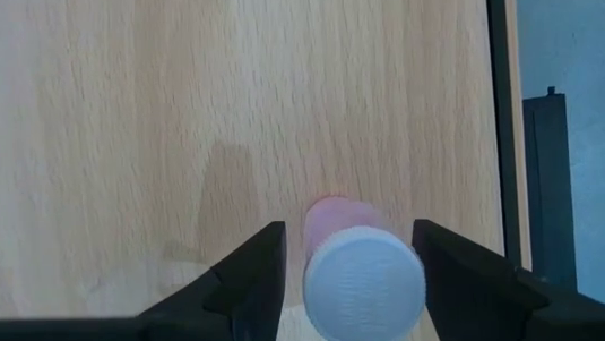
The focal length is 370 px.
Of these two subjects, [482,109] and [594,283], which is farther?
[594,283]

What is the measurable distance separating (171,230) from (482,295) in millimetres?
107

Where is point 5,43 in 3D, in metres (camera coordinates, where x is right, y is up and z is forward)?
(-0.103, 0.044, 0.129)

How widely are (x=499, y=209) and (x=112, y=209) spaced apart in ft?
0.480

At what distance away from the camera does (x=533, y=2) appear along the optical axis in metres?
0.992

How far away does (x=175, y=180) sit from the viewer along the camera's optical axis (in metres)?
0.135

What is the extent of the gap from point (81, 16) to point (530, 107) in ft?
1.862

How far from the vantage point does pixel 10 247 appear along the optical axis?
13.5 centimetres

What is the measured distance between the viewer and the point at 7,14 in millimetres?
128

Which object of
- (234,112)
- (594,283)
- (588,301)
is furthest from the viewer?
(594,283)

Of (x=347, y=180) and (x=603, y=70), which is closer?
(x=347, y=180)

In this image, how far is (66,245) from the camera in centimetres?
13.6

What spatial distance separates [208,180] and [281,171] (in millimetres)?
27

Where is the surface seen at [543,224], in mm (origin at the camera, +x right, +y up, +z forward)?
(355, -80, 519)

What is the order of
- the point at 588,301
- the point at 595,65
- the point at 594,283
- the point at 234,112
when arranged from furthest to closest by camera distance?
the point at 594,283
the point at 595,65
the point at 234,112
the point at 588,301

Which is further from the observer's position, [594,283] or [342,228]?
[594,283]

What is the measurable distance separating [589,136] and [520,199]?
116.8cm

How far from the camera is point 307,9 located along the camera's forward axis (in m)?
0.130

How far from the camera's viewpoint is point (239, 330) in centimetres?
6.2

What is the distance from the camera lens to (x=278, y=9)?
0.130 m

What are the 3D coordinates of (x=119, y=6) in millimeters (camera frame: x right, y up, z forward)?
(-64, 57, 128)

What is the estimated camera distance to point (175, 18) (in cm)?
12.9

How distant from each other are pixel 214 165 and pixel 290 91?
0.039m
